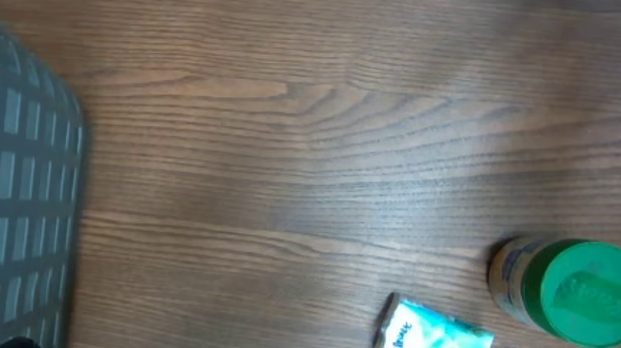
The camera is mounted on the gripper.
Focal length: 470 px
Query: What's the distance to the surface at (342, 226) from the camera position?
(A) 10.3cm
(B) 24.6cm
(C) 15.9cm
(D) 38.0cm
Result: D
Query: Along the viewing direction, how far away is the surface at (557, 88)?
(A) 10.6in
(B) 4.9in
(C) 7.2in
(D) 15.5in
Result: D
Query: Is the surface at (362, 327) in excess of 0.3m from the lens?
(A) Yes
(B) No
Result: A
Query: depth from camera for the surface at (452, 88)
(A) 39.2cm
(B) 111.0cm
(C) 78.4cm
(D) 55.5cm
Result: A
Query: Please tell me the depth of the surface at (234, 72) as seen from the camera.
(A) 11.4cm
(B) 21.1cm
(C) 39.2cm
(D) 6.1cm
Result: C
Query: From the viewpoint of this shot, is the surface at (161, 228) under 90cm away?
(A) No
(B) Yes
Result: B
